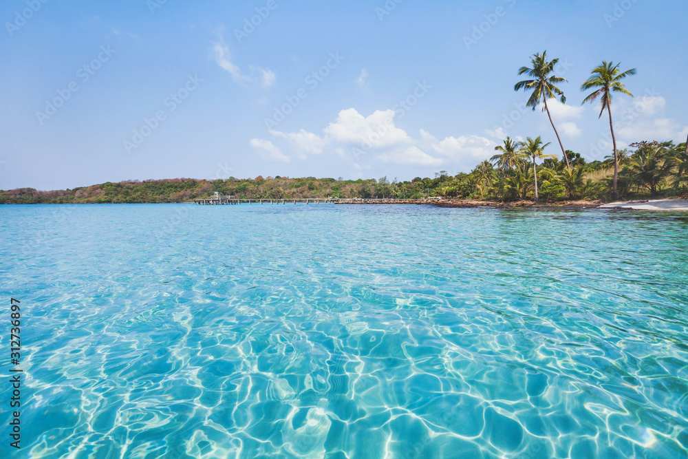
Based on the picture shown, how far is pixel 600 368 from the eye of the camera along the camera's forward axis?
131 inches

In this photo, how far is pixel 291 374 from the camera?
3463mm

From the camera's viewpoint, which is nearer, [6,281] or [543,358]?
[543,358]

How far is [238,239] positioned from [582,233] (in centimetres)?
1611

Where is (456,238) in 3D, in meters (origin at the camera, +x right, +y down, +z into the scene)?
(5.11, 0.41, 13.18)

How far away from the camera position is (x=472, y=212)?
30.5 metres

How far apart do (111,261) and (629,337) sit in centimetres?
1275

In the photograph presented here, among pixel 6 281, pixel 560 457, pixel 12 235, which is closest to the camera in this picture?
pixel 560 457

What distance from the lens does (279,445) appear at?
98.8 inches

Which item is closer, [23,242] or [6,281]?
[6,281]

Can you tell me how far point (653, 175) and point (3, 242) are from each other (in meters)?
45.8

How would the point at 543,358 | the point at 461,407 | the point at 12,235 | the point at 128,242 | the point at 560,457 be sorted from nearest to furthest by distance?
the point at 560,457
the point at 461,407
the point at 543,358
the point at 128,242
the point at 12,235

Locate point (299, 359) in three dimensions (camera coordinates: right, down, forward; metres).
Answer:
(-0.57, 1.68, 3.75)

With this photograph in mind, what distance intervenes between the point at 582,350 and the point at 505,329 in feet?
2.91

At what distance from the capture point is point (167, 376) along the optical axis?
137 inches

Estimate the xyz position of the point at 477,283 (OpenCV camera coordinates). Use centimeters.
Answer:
(296, 120, 642)

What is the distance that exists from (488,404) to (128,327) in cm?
526

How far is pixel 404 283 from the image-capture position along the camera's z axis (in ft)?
21.7

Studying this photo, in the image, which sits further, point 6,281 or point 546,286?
point 6,281

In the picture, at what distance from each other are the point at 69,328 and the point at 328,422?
15.6 ft

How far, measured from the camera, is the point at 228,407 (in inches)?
117

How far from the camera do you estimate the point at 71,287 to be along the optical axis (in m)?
6.71

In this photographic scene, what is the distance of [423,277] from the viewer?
276 inches
